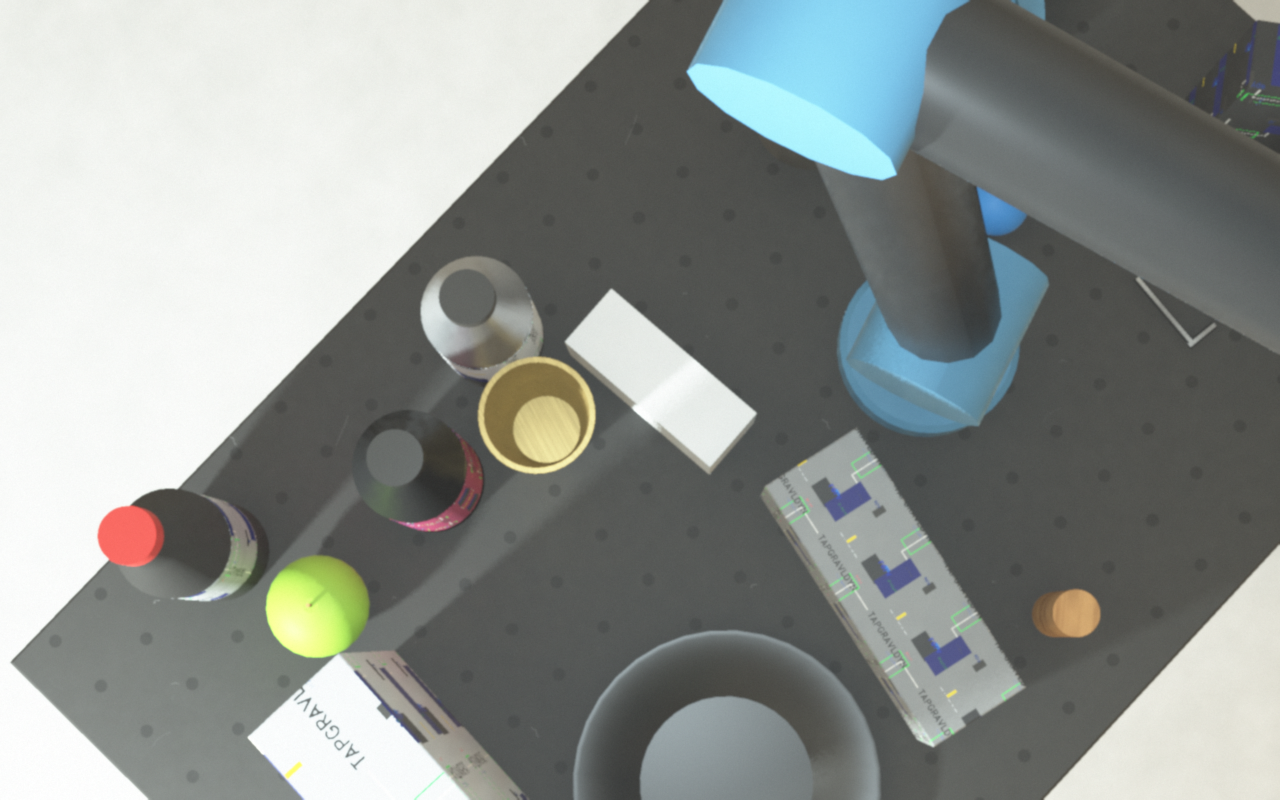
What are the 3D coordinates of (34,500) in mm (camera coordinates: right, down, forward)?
(-560, 93, 2112)

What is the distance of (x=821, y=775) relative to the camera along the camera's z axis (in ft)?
4.448

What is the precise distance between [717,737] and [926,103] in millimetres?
658

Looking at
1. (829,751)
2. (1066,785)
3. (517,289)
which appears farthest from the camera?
(1066,785)

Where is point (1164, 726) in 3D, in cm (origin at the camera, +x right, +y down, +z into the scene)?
(47.5, 29.6, 206.8)

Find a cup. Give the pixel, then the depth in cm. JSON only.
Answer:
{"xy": [536, 415], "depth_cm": 138.4}

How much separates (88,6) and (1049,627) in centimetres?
123.8

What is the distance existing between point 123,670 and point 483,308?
0.349 metres

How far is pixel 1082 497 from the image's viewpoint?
1376 mm

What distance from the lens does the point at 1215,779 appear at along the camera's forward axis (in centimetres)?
206.2

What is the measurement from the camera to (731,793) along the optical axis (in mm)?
1358

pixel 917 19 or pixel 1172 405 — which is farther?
pixel 1172 405

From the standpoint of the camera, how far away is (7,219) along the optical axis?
2.140 meters

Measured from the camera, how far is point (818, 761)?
1.357 metres

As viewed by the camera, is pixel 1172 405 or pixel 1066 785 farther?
pixel 1066 785

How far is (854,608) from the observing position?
1.279 metres

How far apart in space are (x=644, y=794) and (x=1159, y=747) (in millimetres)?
852

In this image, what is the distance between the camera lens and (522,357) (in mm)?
1318
